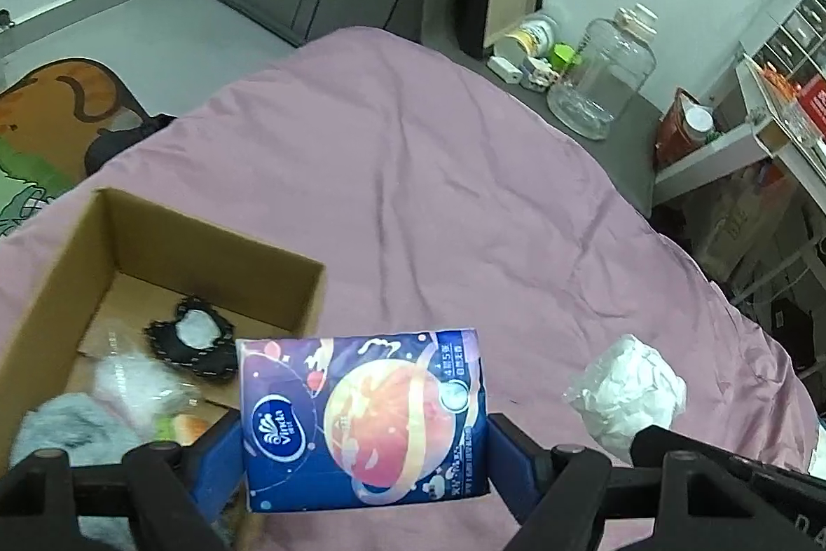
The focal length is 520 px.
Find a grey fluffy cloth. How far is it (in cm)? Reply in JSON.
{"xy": [66, 434], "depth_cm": 24.0}
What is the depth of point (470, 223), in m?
0.49
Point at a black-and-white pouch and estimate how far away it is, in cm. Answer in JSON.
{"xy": [195, 339], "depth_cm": 32.6}
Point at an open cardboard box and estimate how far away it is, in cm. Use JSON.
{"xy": [276, 262], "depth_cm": 30.5}
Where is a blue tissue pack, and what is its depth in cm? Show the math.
Location: (363, 420)
Edges: (242, 430), (487, 414)
Apparent size = sqrt((487 - 242)^2 + (430 - 414)^2) = 246 px
Physical size ≈ 6.7 cm
Depth = focal length * physical size / apparent size = 520 * 6.7 / 246 = 14.2 cm
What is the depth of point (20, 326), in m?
0.23
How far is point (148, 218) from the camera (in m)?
0.30
